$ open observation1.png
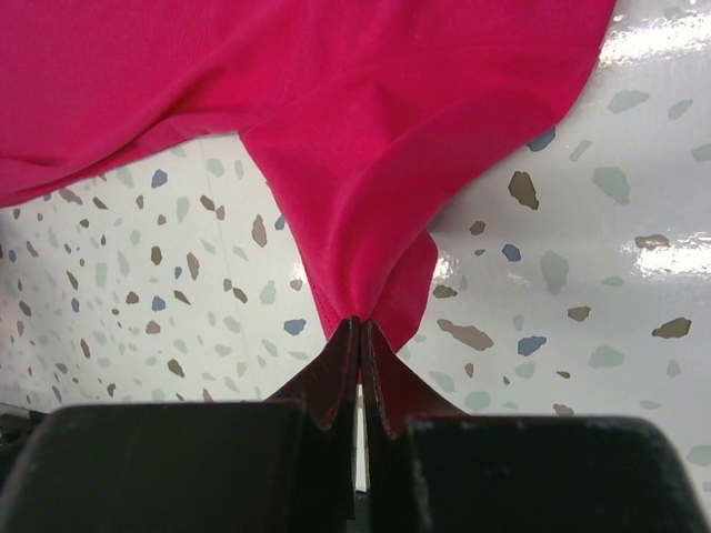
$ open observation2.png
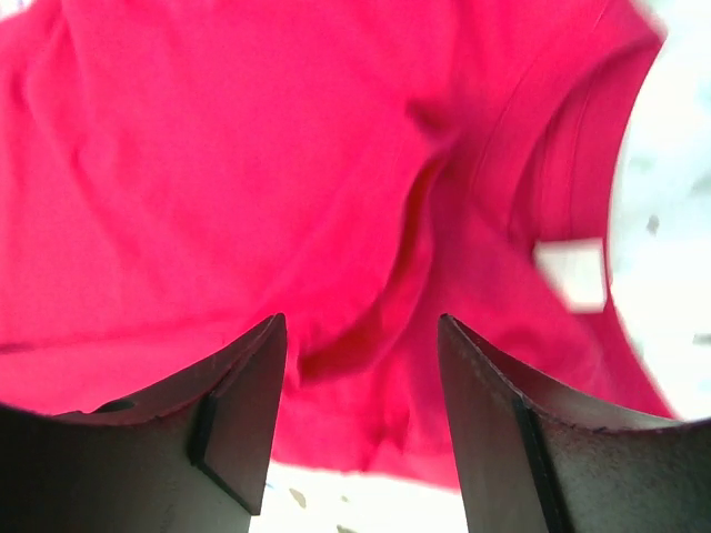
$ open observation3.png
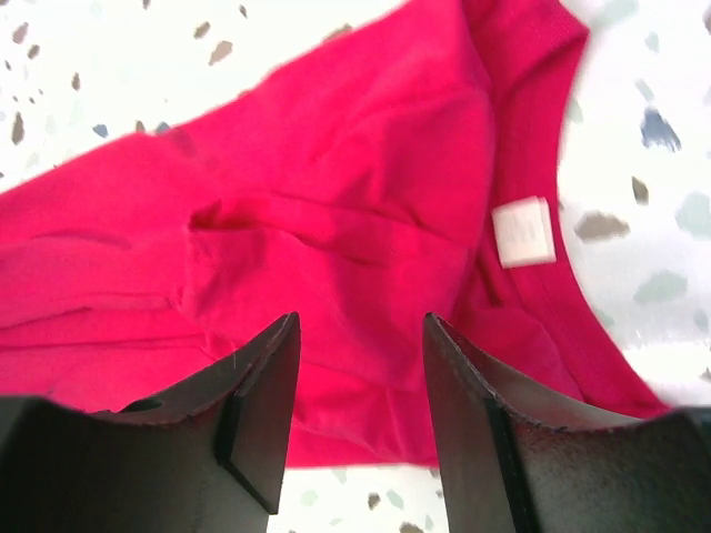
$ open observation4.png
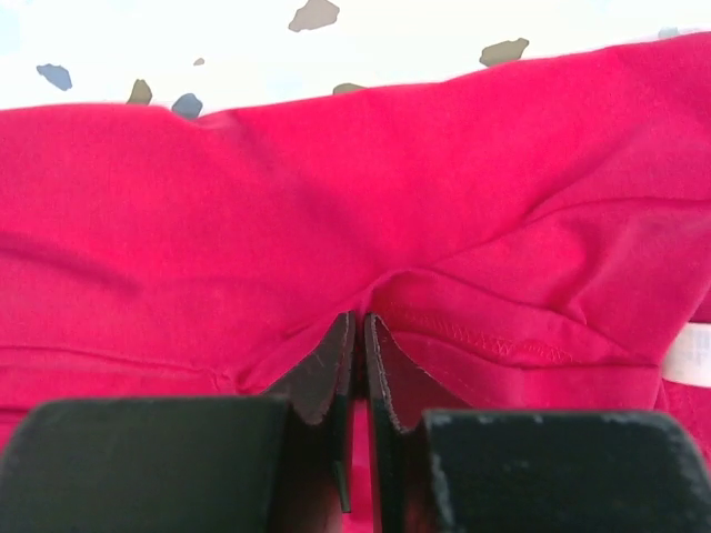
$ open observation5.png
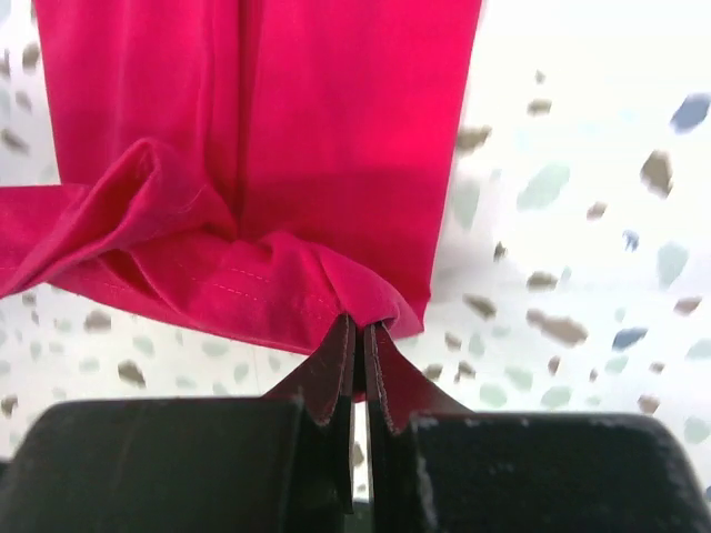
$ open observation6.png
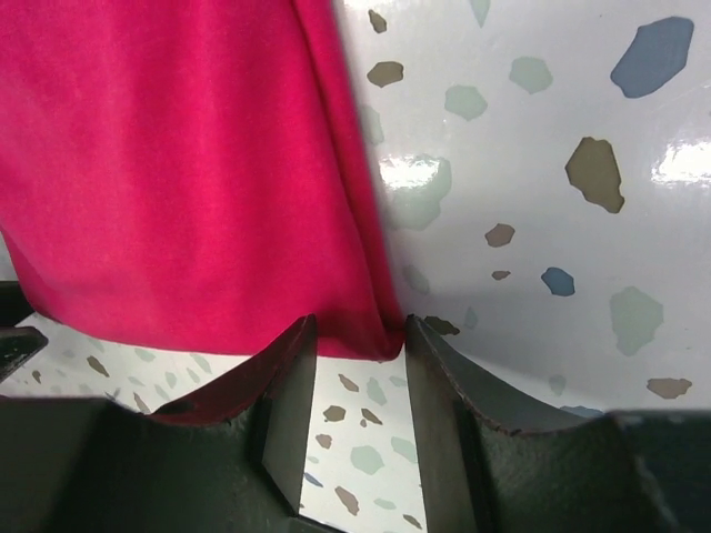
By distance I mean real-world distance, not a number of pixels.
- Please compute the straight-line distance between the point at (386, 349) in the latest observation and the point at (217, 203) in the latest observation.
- 76 millimeters
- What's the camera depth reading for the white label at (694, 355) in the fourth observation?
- 172 millimeters
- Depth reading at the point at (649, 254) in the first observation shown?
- 189 millimeters
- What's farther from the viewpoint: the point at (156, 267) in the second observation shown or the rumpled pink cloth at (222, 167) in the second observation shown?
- The point at (156, 267) in the second observation shown
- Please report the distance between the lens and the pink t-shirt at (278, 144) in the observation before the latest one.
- 207 millimeters
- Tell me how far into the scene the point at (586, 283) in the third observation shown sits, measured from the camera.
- 197 millimeters
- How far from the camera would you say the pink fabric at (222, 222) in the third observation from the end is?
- 172 millimeters
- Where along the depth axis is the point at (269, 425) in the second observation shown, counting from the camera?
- 123 millimeters
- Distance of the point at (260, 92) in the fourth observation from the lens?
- 179 millimeters
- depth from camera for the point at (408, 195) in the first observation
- 190 millimeters
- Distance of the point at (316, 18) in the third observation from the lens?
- 237 millimeters
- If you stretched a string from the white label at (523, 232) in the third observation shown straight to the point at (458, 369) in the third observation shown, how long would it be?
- 109 millimeters
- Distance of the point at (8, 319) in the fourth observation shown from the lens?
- 186 millimeters
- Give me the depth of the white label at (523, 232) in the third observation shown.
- 189 millimeters
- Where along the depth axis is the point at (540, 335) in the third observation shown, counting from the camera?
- 186 millimeters
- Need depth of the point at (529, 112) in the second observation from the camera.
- 169 millimeters
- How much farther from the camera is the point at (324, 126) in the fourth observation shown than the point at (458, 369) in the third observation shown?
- 69 millimeters
